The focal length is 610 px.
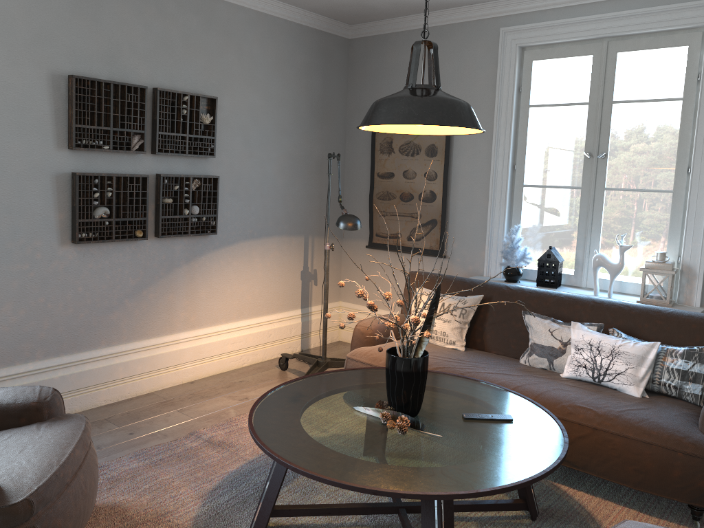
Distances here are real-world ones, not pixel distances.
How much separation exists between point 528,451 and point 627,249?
6.54 feet

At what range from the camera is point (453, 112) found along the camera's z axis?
7.22ft

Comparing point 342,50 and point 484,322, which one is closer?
point 484,322

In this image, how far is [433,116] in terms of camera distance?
7.13 feet

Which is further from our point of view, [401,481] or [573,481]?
[573,481]

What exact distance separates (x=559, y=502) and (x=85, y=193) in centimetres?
305

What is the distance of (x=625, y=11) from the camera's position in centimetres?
379

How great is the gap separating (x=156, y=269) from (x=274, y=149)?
1.34 meters

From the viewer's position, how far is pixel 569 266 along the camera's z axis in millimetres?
4223

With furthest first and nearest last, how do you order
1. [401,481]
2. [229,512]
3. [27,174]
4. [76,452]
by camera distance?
[27,174] → [229,512] → [76,452] → [401,481]

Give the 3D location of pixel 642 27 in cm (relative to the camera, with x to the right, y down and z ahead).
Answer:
(179, -143, 376)

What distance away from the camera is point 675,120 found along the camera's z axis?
3.73 m

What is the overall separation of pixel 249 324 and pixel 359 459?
269 centimetres

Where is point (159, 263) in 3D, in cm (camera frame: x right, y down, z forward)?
(-128, 2, 406)

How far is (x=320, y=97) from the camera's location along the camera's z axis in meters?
5.05

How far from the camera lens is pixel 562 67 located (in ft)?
13.6

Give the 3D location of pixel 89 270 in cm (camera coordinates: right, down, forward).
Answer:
(-159, 6, 369)

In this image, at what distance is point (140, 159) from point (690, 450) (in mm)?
3388

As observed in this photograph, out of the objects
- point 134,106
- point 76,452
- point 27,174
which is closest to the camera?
point 76,452

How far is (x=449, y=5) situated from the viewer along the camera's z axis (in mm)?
4448

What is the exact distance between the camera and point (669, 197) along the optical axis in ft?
12.4

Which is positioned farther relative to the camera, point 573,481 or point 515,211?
point 515,211

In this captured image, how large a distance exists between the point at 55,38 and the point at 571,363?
3.35 metres
